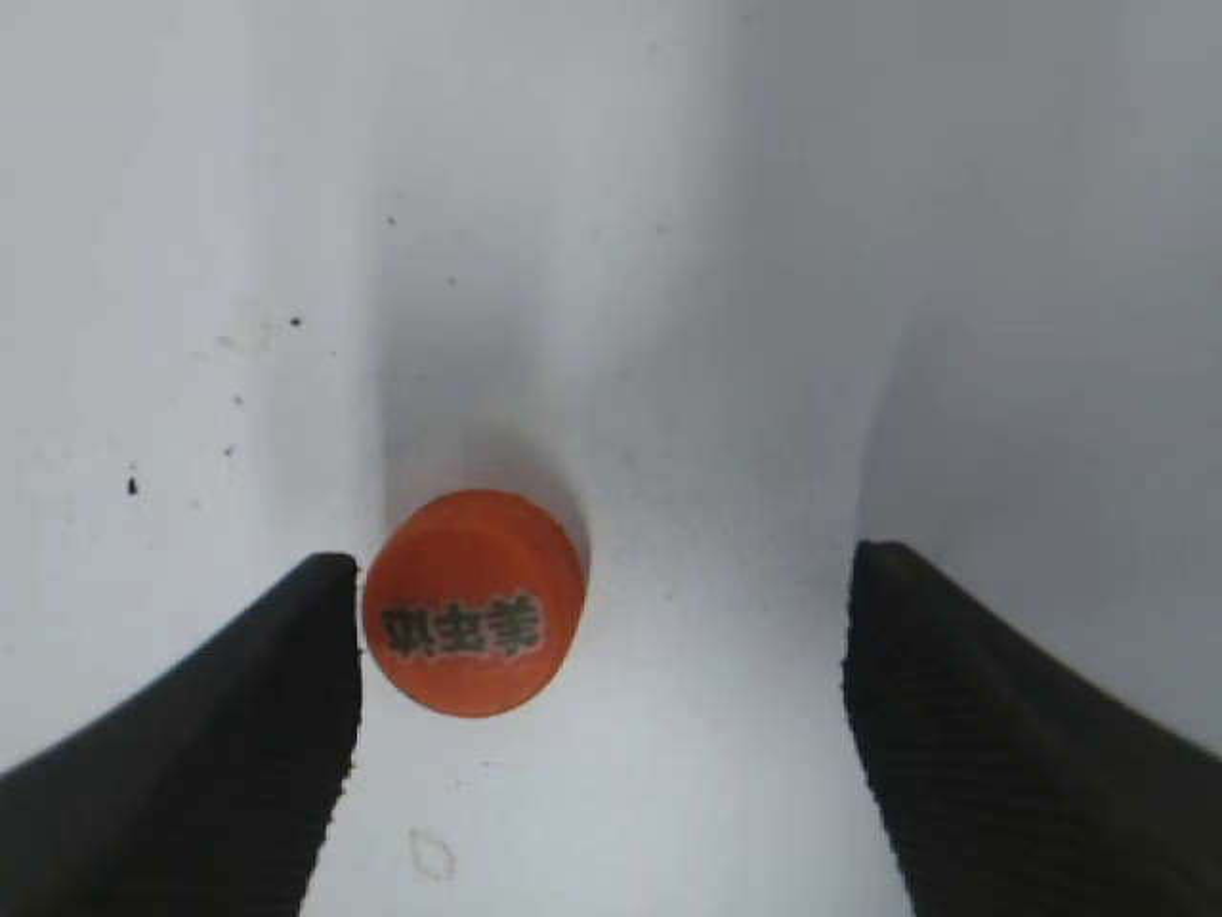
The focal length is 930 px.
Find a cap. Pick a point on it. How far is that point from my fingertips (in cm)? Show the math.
Where the fingertips would meet: pixel (606, 621), depth ≈ 12.1 cm
Cap: pixel (474, 600), depth ≈ 12.2 cm
Forward = object depth - fingertip depth = 12.2 - 12.1 = 0.1 cm
Right of the fingertips ≈ -1.7 cm
Down from the fingertips ≈ -0.3 cm
Distance = √(forward² + right² + down²) = √(0.1² + (-1.7)² + (-0.3)²) = 1.7 cm
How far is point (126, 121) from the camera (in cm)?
12.5
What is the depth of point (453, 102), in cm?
11.7
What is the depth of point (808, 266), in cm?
11.6
